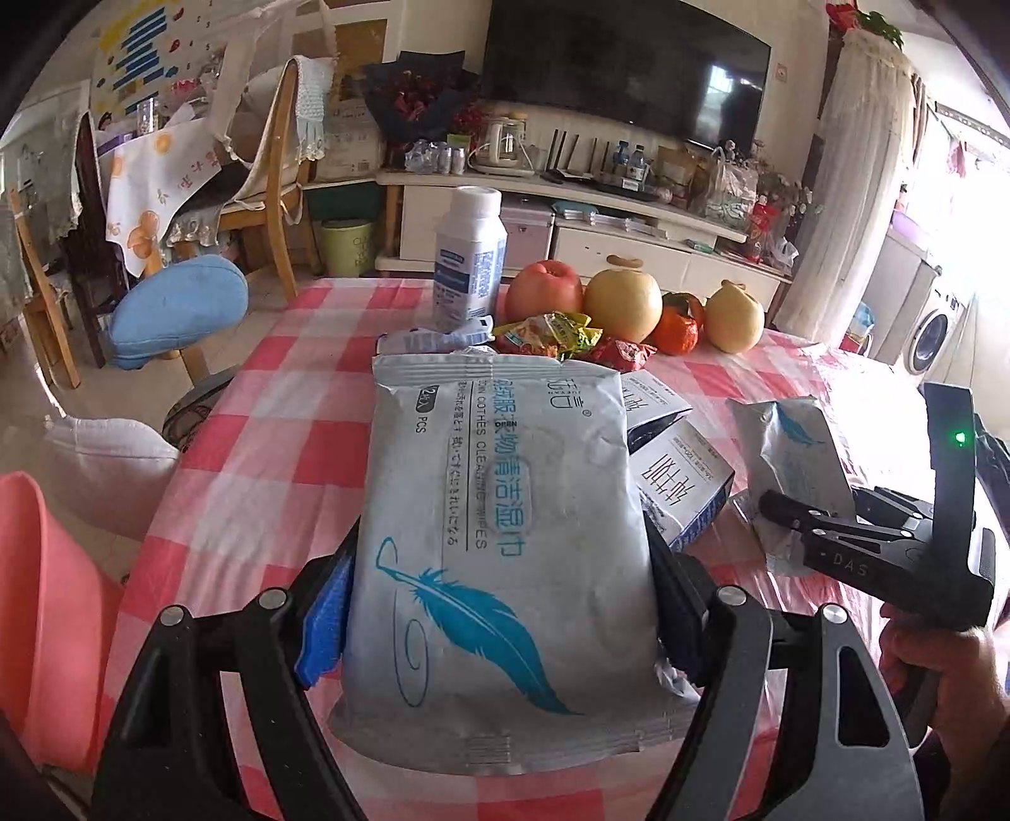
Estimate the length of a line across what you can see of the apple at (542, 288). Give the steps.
Physical size ≈ 7.0 cm
Opposite edges: (506, 294), (581, 283)
Size in pixels = √((581 − 506)² + (294 − 283)²) = 76 px
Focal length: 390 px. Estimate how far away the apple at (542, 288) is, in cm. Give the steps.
Distance from the camera = focal length × physical size / size in pixels = 390 × 7.0 / 76 = 35.9 cm
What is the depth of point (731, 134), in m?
1.160
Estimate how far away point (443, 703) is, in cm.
7.0
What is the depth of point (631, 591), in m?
0.086
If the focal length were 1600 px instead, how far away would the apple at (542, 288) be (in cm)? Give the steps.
Distance from the camera = focal length × physical size / size in pixels = 1600 × 7.0 / 76 = 147.4 cm
